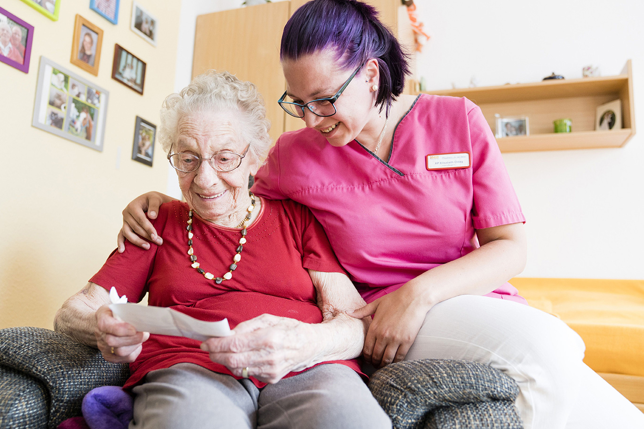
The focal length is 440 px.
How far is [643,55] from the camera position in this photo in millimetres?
2995

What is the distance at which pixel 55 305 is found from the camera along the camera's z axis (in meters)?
2.05

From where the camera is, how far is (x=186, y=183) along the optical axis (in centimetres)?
121

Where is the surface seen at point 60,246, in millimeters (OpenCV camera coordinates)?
(-1223, 149, 2073)

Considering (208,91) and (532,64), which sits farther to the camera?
(532,64)

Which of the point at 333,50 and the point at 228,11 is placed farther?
the point at 228,11

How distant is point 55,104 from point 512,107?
2.85 meters

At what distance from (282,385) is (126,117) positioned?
6.77 ft

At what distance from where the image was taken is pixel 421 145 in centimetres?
129

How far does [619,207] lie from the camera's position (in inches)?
116

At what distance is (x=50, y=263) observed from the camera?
2.02 metres

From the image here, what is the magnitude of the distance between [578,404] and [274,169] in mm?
1000

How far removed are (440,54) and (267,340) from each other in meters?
3.13

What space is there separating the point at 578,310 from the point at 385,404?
1.98 meters

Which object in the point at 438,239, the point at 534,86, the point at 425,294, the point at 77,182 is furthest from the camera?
the point at 534,86

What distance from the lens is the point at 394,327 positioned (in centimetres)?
103

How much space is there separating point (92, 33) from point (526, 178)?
9.28ft

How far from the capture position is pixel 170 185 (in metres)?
2.97

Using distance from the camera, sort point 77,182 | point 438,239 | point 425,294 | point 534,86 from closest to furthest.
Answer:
point 425,294 < point 438,239 < point 77,182 < point 534,86

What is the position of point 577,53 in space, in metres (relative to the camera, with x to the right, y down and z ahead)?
(1.77, -1.11, 3.09)

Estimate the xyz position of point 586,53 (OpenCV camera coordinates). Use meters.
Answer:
(1.82, -1.11, 3.08)

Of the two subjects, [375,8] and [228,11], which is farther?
[228,11]

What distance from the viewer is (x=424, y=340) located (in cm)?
102
